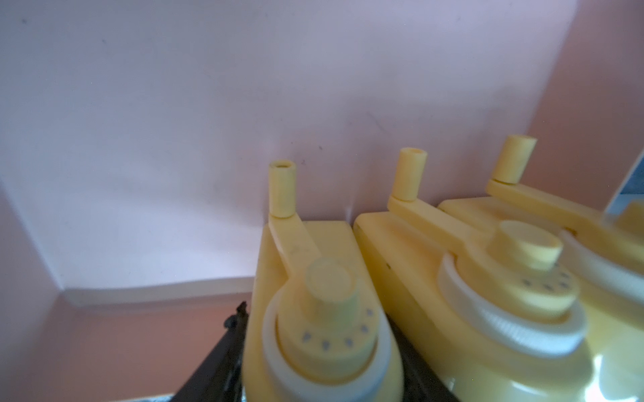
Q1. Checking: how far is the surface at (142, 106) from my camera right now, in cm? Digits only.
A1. 9.1

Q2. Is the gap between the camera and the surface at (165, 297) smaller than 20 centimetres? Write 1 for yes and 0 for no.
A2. 1

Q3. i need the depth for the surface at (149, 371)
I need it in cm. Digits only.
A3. 11.3

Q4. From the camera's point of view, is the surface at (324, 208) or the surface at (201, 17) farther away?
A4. surface at (324, 208)

